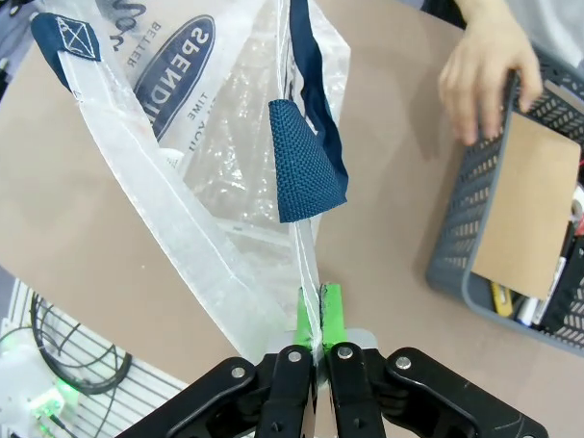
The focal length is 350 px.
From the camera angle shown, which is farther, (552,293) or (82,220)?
(82,220)

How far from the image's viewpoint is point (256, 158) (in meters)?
0.409

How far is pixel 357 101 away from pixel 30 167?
49.2 centimetres

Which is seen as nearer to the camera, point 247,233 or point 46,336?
point 247,233

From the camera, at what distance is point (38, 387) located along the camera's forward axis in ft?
1.587

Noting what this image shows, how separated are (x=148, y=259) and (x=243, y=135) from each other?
0.195 m

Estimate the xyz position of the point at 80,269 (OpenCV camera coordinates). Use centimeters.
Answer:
(-29.0, 6.7, 41.3)

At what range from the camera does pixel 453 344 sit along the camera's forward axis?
1.251 feet

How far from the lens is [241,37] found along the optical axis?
0.415 metres

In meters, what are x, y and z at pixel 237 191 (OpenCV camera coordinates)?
(-0.064, -0.033, 0.402)

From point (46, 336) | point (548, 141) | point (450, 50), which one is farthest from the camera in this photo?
point (46, 336)

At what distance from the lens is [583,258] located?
33.4 centimetres

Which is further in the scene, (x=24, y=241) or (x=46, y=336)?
(x=46, y=336)

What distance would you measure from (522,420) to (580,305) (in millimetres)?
414

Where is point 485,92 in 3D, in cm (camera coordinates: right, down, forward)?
(17.2, -11.3, 26.3)

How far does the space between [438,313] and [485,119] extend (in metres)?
0.232

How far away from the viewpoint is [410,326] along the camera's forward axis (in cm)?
38.6

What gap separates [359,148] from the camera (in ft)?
1.337

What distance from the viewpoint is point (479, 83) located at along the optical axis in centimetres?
26.6

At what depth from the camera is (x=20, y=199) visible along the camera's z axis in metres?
0.426

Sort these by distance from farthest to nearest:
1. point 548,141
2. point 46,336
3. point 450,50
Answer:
point 46,336, point 450,50, point 548,141

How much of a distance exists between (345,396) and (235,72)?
1.362 ft

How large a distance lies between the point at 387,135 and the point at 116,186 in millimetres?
353
